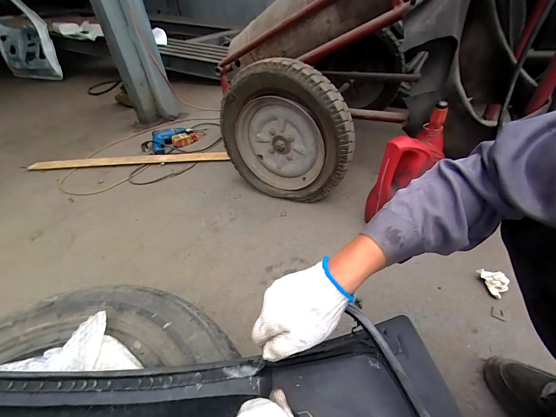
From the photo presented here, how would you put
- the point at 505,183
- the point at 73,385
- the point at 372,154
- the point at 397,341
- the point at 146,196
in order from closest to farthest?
1. the point at 505,183
2. the point at 397,341
3. the point at 73,385
4. the point at 146,196
5. the point at 372,154

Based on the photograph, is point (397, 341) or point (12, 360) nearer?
point (397, 341)

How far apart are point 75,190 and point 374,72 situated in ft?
4.946

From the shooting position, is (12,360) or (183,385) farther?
(12,360)

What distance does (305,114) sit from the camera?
82.1cm

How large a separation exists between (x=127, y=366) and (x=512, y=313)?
2.490 feet

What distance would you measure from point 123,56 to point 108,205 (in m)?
0.980

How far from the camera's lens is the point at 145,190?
3.757ft

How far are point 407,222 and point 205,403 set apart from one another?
0.319 metres

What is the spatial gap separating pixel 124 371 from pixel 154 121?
1730 millimetres

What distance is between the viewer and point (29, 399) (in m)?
0.356

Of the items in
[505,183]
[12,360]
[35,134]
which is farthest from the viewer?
[35,134]

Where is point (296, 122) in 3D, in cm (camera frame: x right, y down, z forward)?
(5.8, -26.9, 86.5)

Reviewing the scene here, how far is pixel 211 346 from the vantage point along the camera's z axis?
388 mm

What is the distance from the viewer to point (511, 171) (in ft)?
0.895

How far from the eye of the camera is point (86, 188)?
1198mm

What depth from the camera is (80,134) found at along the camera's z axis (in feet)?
5.509

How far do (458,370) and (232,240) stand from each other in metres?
0.634

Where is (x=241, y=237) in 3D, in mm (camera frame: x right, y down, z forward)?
(-118, 93, 883)

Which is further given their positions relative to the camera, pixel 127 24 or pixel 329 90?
pixel 127 24

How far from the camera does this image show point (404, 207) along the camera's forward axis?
0.320 meters

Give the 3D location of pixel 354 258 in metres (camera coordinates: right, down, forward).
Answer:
(0.084, 0.055, 0.301)

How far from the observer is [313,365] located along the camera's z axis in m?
0.333
